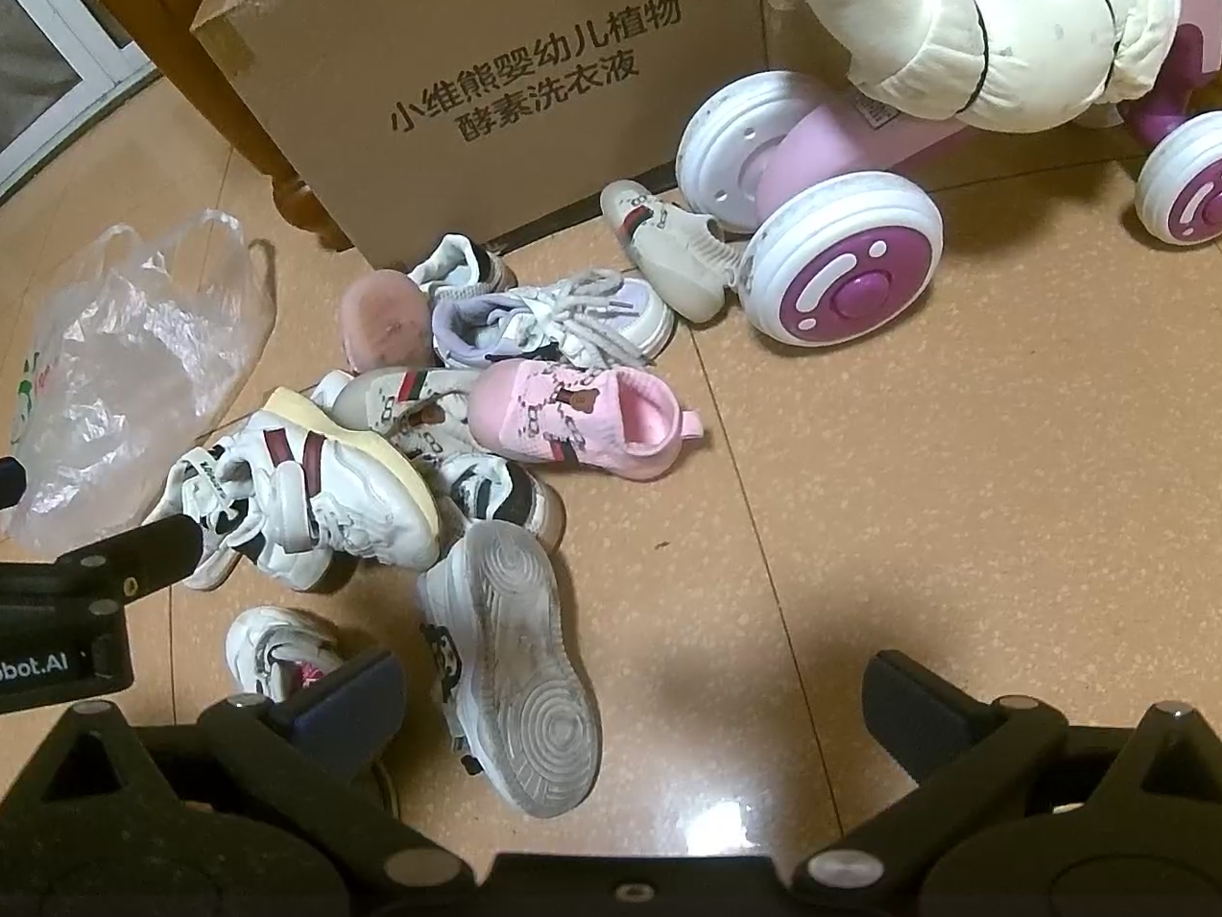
Input: Could you tell me the width of the beige baby shoe?
Output: about 59 mm
Input: Give the depth of the beige baby shoe relative to the camera.
Output: about 465 mm
Input: Looking at this photo, what's the depth of the pink ride-on toy?
Output: about 379 mm
Input: How much distance separates the camera from the overturned white sneaker?
Output: about 380 mm
Input: What's the distance between the beige baby shoe at [676, 249] and the overturned white sneaker at [517, 671]?
Output: about 291 mm
